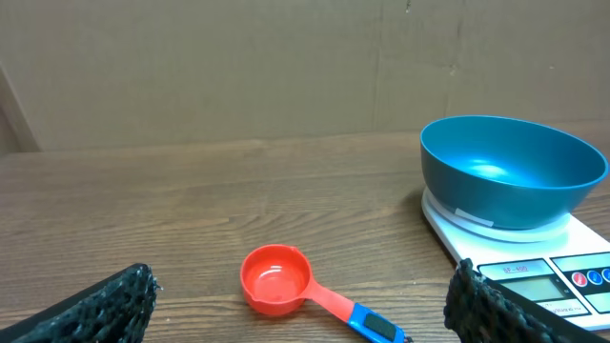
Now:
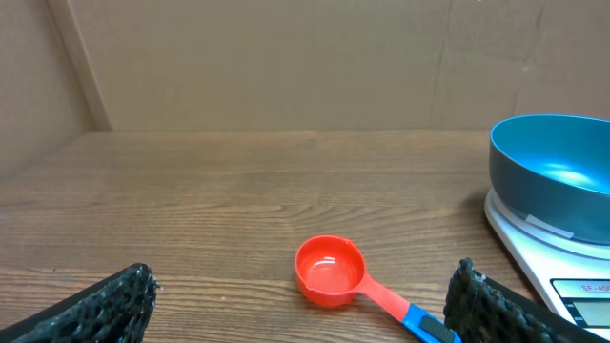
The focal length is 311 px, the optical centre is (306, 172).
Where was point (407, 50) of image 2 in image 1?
[345, 59]
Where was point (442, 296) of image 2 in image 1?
[386, 293]
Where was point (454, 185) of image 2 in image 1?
[395, 185]
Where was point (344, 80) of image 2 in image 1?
[287, 89]
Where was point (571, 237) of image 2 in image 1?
[492, 225]
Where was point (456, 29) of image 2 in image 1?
[388, 38]
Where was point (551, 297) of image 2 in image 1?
hidden
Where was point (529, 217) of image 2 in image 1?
[457, 210]
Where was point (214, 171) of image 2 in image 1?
[157, 187]
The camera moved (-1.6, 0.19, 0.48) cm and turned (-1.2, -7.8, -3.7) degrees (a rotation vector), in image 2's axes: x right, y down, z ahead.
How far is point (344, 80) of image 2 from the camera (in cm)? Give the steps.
In image 1: (287, 89)
Lens distortion: small
With the camera's turn undone = (287, 89) rotated by (1.2, 7.8, 3.7) degrees = (335, 82)
Disparity in x = 335 − 344 = -9 px, too small to triangulate
Depth by eye ≈ 56.4 cm
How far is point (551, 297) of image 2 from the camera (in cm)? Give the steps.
In image 1: hidden, so can't triangulate
Depth by eye ≈ 24.9 cm
